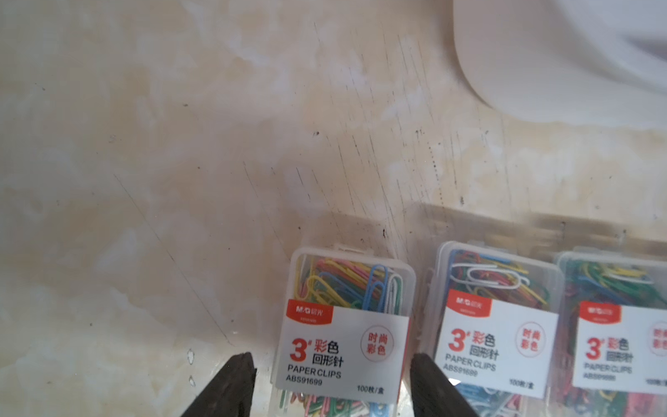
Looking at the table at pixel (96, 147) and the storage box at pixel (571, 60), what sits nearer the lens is the storage box.
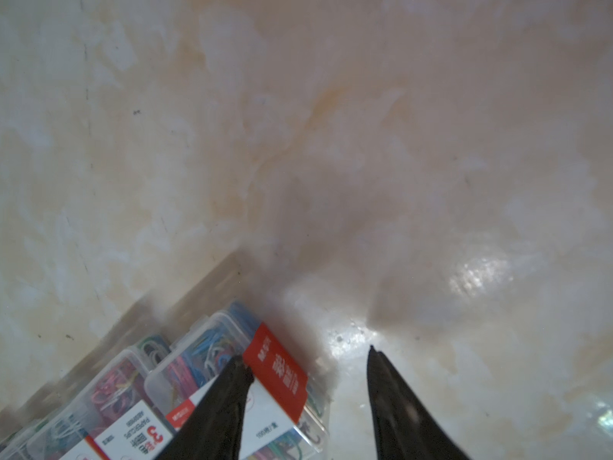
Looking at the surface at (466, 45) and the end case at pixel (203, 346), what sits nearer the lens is the surface at (466, 45).
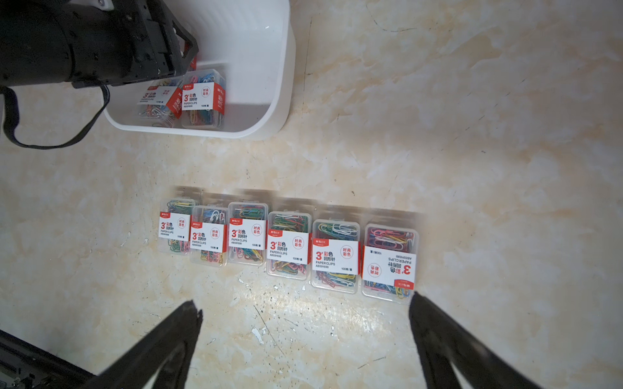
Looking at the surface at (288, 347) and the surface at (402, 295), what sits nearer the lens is the surface at (402, 295).
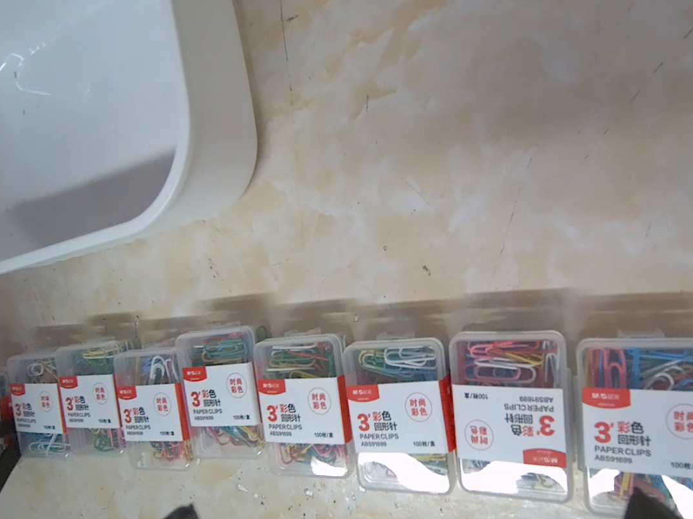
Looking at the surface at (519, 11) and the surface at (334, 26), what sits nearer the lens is the surface at (519, 11).
